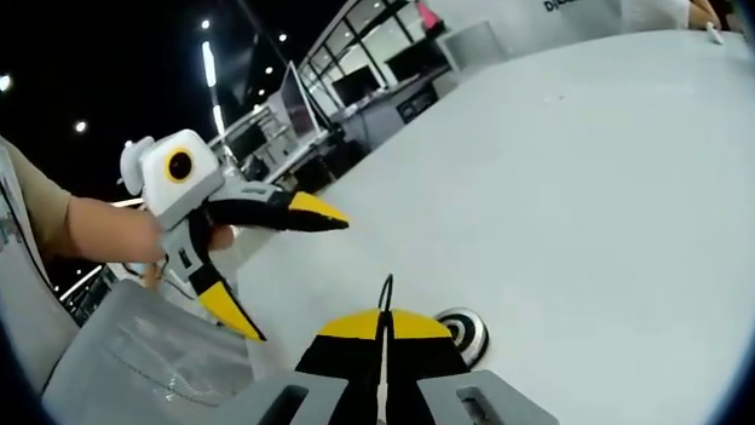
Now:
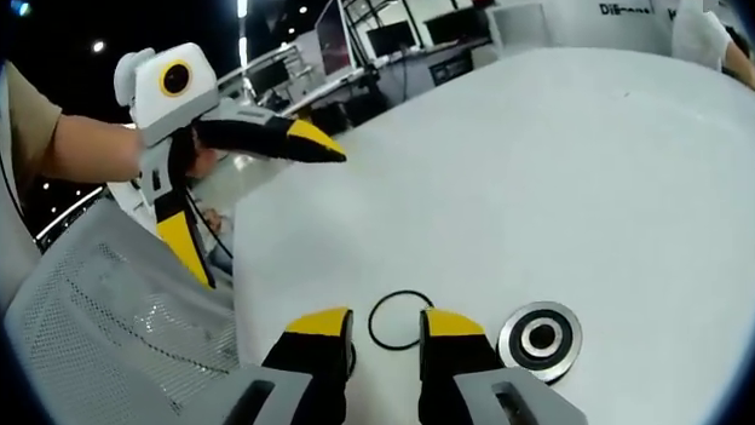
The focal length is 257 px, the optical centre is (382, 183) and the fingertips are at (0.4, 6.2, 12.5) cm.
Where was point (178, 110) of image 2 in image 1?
[188, 194]
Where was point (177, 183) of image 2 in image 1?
[205, 259]
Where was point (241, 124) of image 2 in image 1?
[247, 202]
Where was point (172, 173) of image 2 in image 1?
[198, 251]
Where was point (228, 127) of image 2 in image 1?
[235, 206]
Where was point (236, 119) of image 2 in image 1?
[241, 197]
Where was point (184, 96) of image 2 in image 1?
[190, 180]
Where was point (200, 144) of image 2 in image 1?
[213, 222]
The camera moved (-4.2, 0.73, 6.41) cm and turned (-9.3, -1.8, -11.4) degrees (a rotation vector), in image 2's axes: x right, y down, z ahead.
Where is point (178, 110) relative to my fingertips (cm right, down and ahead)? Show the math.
Same point in image 1: (188, 194)
Lens distortion: too large to triangulate
Depth by eye ≈ 14.8 cm
Right of the camera ≈ -15.9 cm
Down from the camera ≈ -5.7 cm
Offset = (right, down, depth) - fingertips = (-15.9, -5.7, 14.8) - (0.4, 6.2, 12.5) = (-16.3, -11.9, 2.3) cm
Between the fingers? no
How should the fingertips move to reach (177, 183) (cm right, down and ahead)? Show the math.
Same point in image 1: (205, 259)
Lens distortion: too large to triangulate
Depth by eye ≈ 13.5 cm
Right of the camera ≈ -14.0 cm
Down from the camera ≈ 0.0 cm
Offset = (right, down, depth) - fingertips = (-14.0, 0.0, 13.5) - (0.4, 6.2, 12.5) = (-14.4, -6.2, 1.0) cm
Between the fingers? no
